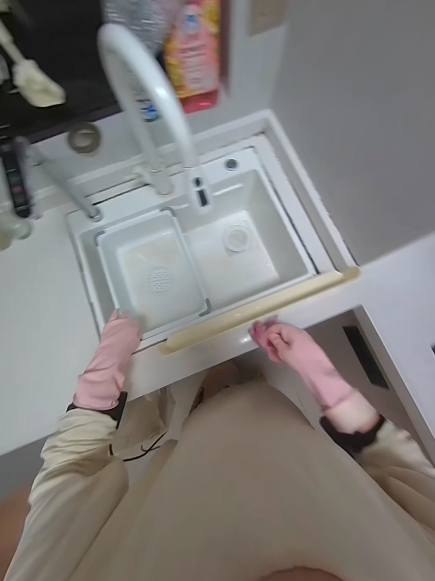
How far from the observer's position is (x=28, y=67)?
0.38 m

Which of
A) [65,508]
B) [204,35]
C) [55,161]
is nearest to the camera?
[65,508]

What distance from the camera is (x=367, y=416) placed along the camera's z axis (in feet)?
1.15

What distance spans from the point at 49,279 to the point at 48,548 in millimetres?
786

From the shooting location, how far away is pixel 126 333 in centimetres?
49.9

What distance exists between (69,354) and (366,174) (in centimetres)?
139.5

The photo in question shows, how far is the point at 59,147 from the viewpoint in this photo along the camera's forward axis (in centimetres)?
48.6

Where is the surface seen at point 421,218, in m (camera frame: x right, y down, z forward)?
(0.460, -0.161, 0.477)

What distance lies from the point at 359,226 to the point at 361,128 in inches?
9.81

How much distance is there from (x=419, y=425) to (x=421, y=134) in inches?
26.20

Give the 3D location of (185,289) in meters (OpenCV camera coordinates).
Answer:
(-0.107, -0.003, 0.703)

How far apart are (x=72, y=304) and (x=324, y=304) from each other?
101.3 centimetres

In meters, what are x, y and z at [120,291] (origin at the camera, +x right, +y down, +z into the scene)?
(-0.291, 0.003, 0.636)

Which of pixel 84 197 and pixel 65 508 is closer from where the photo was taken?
pixel 65 508

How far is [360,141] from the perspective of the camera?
0.57 m

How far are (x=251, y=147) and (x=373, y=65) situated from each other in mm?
321

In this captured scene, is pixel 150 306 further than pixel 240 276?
No

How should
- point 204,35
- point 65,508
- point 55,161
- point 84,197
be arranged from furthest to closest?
point 84,197 > point 55,161 > point 204,35 > point 65,508

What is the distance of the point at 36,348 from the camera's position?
3.055 ft

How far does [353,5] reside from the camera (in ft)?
1.62

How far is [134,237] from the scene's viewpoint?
2.232 ft

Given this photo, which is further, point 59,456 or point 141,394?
point 141,394

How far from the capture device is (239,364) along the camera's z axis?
50.22 inches
